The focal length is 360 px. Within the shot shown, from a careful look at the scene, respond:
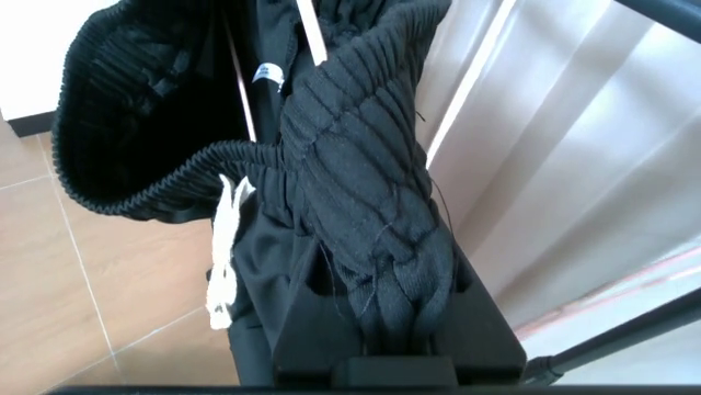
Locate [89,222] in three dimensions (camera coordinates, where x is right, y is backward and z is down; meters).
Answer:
(-0.983, -1.314, 0.094)

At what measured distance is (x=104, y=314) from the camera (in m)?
1.135

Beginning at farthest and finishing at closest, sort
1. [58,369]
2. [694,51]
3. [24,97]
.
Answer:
[24,97] → [58,369] → [694,51]

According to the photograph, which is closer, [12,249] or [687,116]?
[687,116]

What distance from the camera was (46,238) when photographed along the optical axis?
4.018ft

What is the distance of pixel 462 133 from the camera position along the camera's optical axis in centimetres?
76.2

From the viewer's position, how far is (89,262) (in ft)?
4.015

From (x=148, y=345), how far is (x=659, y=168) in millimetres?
1345

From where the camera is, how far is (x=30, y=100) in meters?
1.409

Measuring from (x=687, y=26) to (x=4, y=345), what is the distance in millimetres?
1573

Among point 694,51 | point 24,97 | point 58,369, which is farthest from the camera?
point 24,97

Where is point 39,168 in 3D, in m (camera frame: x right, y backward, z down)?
(-1.255, -1.405, -0.117)

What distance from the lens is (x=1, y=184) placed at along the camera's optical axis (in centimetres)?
130.3

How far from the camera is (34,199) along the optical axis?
4.310ft

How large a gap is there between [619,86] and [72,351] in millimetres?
1476

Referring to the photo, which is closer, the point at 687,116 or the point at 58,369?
the point at 687,116

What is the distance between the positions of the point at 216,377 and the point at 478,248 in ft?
2.874

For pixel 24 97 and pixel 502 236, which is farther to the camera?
pixel 24 97

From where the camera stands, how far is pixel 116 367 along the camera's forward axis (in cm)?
105.0

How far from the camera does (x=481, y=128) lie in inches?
28.55

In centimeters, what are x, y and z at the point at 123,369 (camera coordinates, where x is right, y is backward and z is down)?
(-68.4, -105.0, 52.2)

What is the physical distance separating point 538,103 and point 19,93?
182.6cm

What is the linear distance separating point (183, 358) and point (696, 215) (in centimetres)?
127.8
